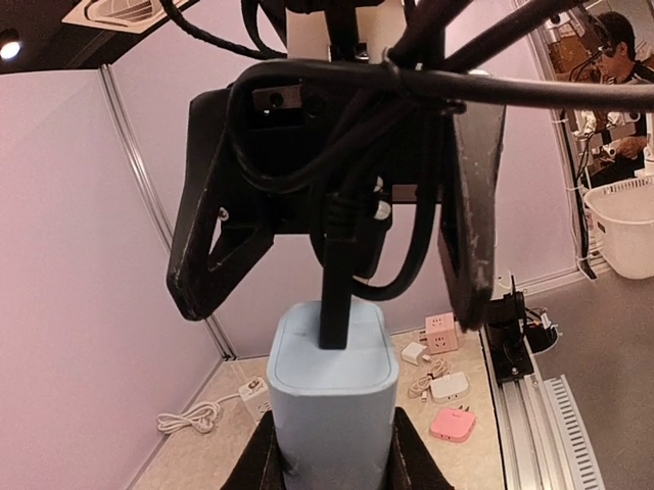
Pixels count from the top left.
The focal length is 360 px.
Q: What's the camera's distance to the spot at pixel (547, 411)?
A) 304.7cm
B) 44.2cm
C) 160.1cm
D) 84.1cm
A: B
Q: Say the depth of the spot at pixel (262, 291).
A) 96.7cm
B) 184.6cm
C) 26.5cm
D) 50.7cm
A: A
Q: Depth to the spot at pixel (342, 316), please.
A) 17.7cm
B) 8.5cm
C) 1.9cm
D) 4.0cm
A: B
Q: The spot at pixel (439, 377) — depth?
A) 176.0cm
B) 105.1cm
C) 62.7cm
D) 37.5cm
A: C
Q: How far off is the spot at pixel (186, 37) from whoever took this picture?
A) 54.0cm
B) 75.6cm
C) 105.9cm
D) 148.4cm
A: B
